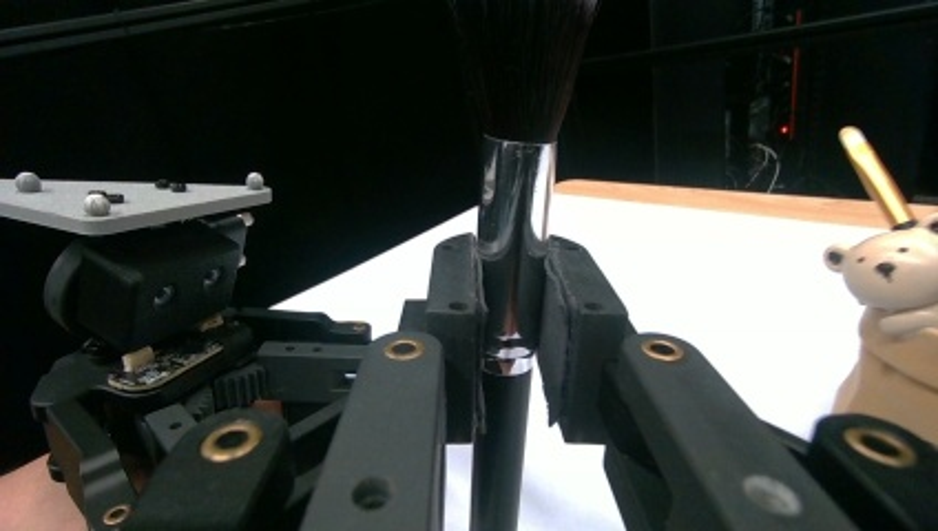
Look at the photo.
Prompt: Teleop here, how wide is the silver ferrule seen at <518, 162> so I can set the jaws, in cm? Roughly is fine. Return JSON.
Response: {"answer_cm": 1}

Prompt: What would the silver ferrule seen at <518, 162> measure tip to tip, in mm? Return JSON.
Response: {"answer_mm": 43}

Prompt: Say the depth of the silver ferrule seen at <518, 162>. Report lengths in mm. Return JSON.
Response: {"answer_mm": 81}

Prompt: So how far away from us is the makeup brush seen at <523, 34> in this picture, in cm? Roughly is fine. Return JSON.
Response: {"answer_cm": 7}

